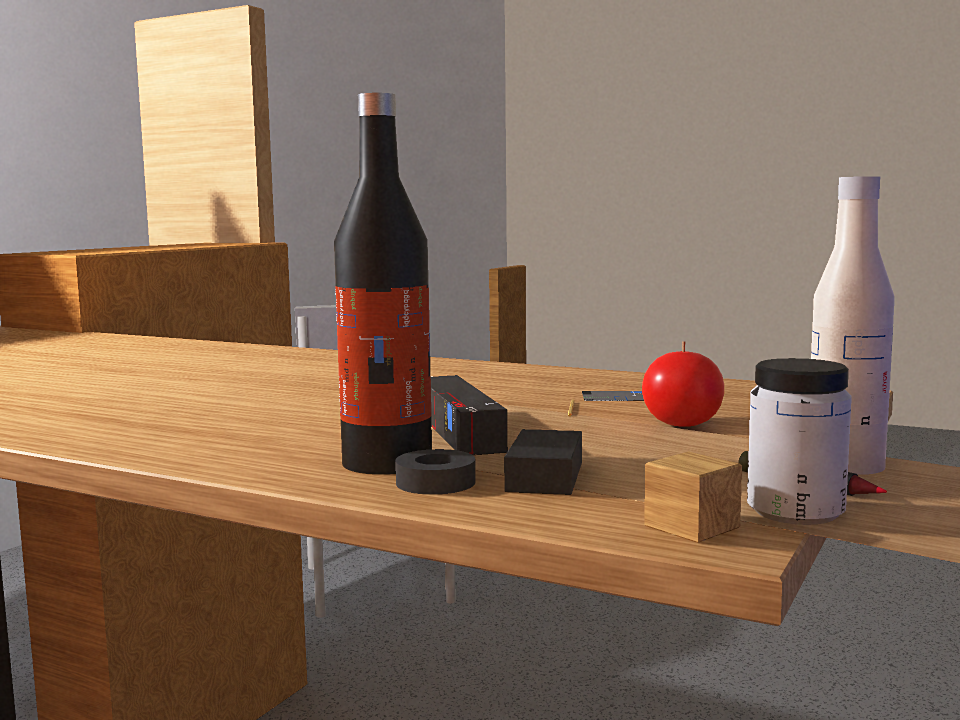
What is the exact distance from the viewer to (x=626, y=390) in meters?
1.108

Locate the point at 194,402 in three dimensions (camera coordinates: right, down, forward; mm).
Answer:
(-320, 48, 1073)

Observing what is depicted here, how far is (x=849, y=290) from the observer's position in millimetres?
736

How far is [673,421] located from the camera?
907 mm

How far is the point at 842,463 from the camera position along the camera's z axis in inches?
24.97

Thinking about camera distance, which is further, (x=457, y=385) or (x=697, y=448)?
(x=457, y=385)

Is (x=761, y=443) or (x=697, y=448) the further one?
(x=697, y=448)

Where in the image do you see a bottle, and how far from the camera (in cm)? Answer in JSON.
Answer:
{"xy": [382, 306], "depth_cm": 75.1}

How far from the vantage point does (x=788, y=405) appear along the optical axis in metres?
0.625

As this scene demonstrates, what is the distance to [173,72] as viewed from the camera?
221.1 cm

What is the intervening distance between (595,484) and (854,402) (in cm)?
21.2

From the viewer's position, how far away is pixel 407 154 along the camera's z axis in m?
5.107

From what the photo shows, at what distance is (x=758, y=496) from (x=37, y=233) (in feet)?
10.588

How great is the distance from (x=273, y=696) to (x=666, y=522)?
6.050ft

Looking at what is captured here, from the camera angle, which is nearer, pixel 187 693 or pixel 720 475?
pixel 720 475

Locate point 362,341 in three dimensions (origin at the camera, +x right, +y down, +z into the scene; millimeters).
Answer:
(-93, -15, 758)

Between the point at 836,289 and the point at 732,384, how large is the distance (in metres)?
0.403

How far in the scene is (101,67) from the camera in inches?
137.51
